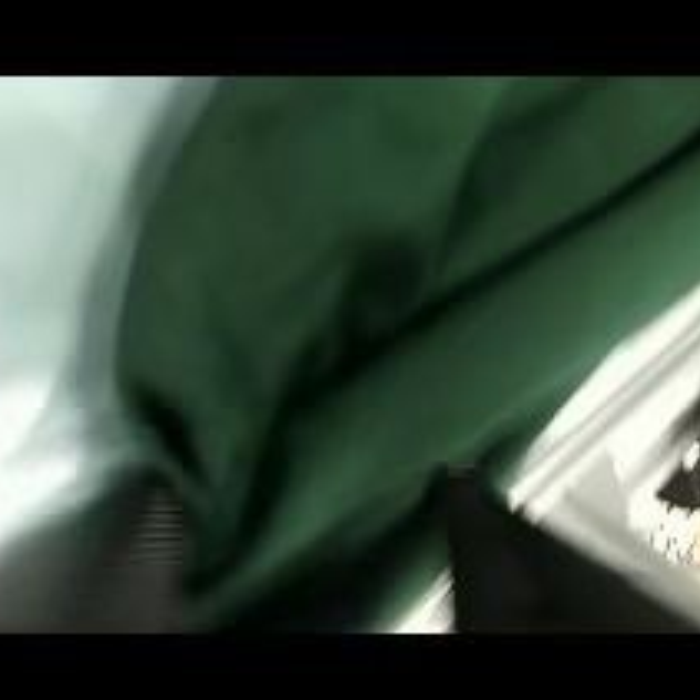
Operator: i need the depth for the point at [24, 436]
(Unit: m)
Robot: 0.133 metres or so.
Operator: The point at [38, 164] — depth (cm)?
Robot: The depth is 10.9 centimetres.
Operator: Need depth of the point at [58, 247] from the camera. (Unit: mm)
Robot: The depth is 118 millimetres.
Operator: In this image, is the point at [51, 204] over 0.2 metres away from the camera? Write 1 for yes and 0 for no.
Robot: 0
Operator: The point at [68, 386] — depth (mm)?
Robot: Estimated at 134 millimetres.
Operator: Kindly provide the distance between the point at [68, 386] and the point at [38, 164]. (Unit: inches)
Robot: Somewhere around 1.6 inches.
